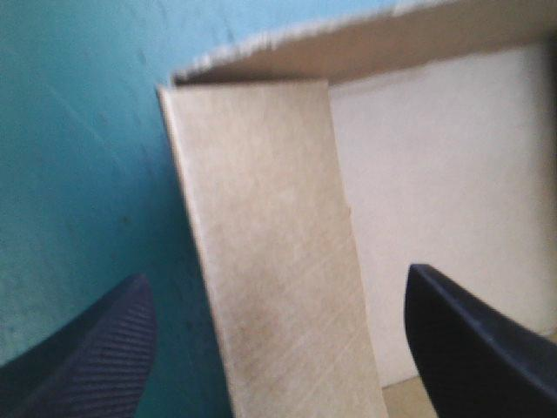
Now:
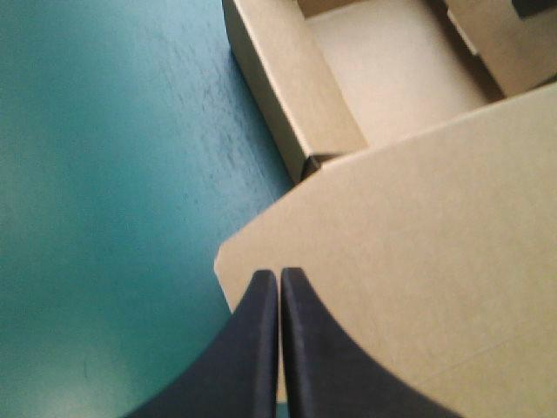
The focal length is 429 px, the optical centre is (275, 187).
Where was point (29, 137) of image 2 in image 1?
out of view
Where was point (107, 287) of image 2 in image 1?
out of view
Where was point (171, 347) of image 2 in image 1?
out of view
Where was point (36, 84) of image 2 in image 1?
out of view
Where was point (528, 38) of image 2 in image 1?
out of view
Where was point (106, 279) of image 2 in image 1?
out of view
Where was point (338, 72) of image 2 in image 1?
[362, 213]
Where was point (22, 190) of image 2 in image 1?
out of view
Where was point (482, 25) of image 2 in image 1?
out of view
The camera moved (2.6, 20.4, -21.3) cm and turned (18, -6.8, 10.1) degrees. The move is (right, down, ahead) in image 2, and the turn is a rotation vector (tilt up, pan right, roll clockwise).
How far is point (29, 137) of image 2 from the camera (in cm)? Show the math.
Match in image 1: out of view, so can't triangulate
Depth by eye ~ 41.9 cm
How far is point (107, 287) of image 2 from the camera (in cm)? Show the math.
Match in image 1: out of view, so can't triangulate
Depth by eye ~ 37.6 cm
